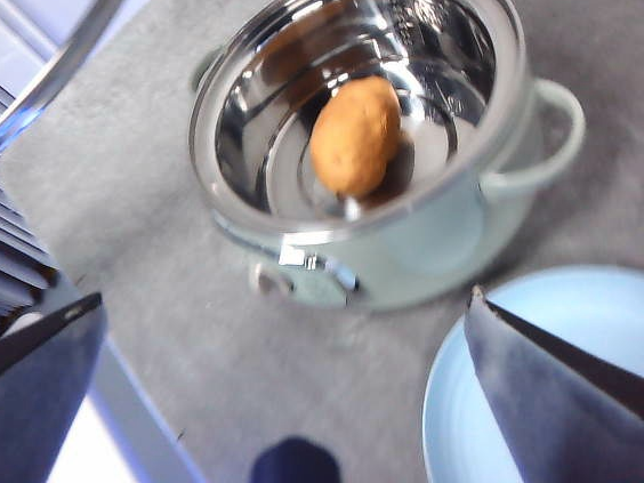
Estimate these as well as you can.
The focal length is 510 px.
The orange-brown potato lies to the gripper's right.
For the fingertips to be even with the orange-brown potato, the arm must advance 244 millimeters.
